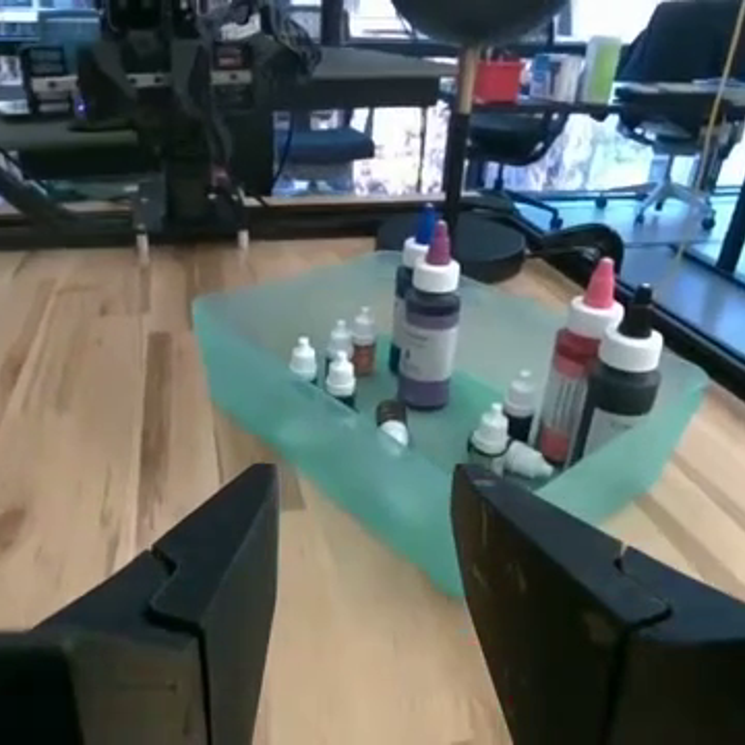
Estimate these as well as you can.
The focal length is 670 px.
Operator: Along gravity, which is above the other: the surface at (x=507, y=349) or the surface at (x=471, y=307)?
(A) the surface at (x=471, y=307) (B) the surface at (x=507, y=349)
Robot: (A) the surface at (x=471, y=307)
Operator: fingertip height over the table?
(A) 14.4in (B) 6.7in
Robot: (B) 6.7in
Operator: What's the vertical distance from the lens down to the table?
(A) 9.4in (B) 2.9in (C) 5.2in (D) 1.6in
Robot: (A) 9.4in
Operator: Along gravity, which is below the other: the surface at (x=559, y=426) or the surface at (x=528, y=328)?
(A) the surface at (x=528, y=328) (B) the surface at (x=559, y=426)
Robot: (B) the surface at (x=559, y=426)
